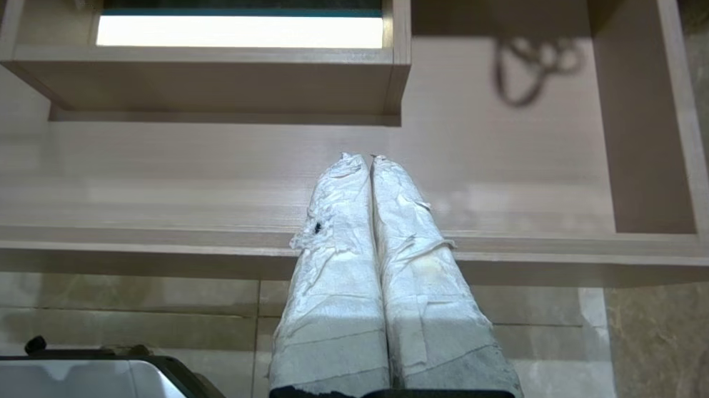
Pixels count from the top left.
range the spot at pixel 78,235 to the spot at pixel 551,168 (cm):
49
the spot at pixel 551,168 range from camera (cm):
54
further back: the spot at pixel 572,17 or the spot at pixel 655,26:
spot at pixel 572,17
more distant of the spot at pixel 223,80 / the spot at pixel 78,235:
spot at pixel 223,80
